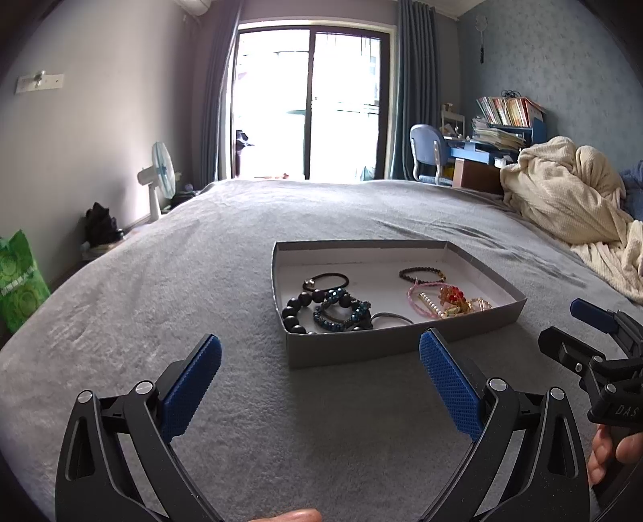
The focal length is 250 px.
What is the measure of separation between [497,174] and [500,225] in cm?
60.9

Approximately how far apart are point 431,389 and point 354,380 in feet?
0.210

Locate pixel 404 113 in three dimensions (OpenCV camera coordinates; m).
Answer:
(0.805, -1.478, 1.975)

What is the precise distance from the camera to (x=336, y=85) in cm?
220.5

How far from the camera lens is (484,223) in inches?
27.88

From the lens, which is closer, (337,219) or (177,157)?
(337,219)

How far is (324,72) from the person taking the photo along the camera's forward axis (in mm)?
2149

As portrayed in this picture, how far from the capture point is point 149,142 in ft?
4.638

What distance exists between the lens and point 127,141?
3.806 ft

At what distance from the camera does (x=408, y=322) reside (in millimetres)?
246

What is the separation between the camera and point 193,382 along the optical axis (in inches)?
2.96

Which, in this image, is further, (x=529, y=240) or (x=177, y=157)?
(x=177, y=157)

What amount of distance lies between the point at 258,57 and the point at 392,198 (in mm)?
2711

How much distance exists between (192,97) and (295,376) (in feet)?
9.259

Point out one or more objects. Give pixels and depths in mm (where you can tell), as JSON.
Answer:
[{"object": "small metal clasp", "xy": [310, 283]}, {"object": "grey fleece bed cover", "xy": [200, 281], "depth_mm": 291}, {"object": "plain grey ring-shaped band", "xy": [392, 318]}]

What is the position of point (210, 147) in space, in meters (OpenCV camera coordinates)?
(-1.094, -1.158, 2.068)

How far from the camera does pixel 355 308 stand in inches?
9.64
